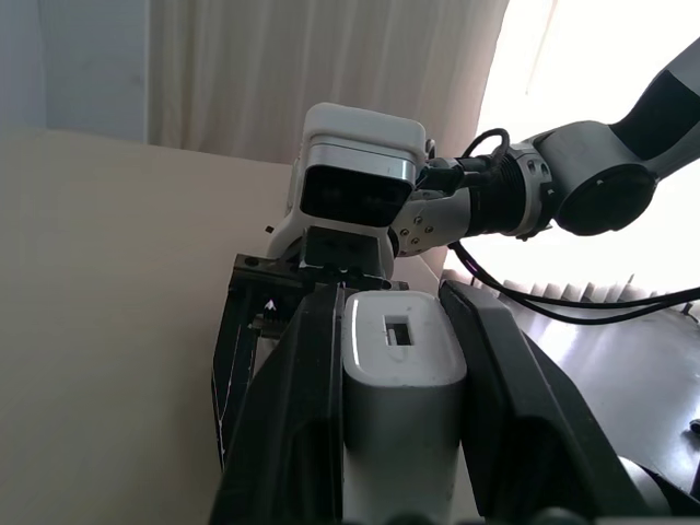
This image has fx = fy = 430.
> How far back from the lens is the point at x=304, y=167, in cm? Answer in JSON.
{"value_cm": 15.9}
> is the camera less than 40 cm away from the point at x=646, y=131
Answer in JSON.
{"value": true}
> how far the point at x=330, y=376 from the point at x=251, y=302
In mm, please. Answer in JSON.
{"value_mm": 113}
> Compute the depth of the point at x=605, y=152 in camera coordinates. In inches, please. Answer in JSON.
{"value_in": 11.4}
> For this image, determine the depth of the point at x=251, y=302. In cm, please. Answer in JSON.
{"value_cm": 17.1}
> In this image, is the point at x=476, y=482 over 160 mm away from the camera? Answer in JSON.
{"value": false}
